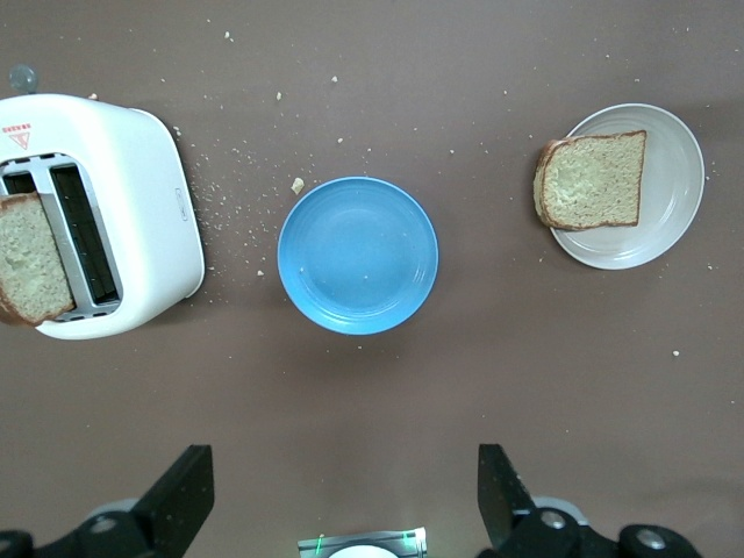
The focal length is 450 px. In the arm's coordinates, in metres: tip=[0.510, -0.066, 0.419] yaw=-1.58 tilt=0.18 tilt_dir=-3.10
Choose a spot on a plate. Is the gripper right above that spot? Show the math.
Plate: at (357, 238)
Going straight down, the gripper lands at: (364, 243)
Error right in the picture ~ -0.009 m
Error up in the picture ~ 0.006 m
Picture right, in the arm's axes = (cos(yaw), sin(yaw)) = (cos(-1.58), sin(-1.58)) = (-0.009, -1.000)
Picture up, in the arm's axes = (-sin(yaw), cos(yaw)) = (1.000, -0.009)
Move = error right * picture right + error up * picture up = -0.009 * (-0.009, -1.000) + 0.006 * (1.000, -0.009) = (0.006, 0.009) m
Goal = tip + move = (0.510, -0.066) + (0.006, 0.009) = (0.516, -0.057) m
Length of the move = sqrt(0.006**2 + 0.009**2) = 0.011 m
Lined up (within 0.02 m)? 0.011 < 0.02, so yes
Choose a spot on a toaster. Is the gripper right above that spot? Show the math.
Toaster: at (101, 163)
Going straight down, the gripper lands at: (364, 243)
Error right in the picture ~ -0.226 m
Error up in the picture ~ 0.105 m
Picture right, in the arm's axes = (cos(yaw), sin(yaw)) = (cos(-1.58), sin(-1.58)) = (-0.009, -1.000)
Picture up, in the arm's axes = (-sin(yaw), cos(yaw)) = (1.000, -0.009)
Move = error right * picture right + error up * picture up = -0.226 * (-0.009, -1.000) + 0.105 * (1.000, -0.009) = (0.107, 0.225) m
Goal = tip + move = (0.510, -0.066) + (0.107, 0.225) = (0.617, 0.159) m
Length of the move = sqrt(0.107**2 + 0.225**2) = 0.249 m
Lined up (within 0.02 m)? 0.249 >= 0.02, so no
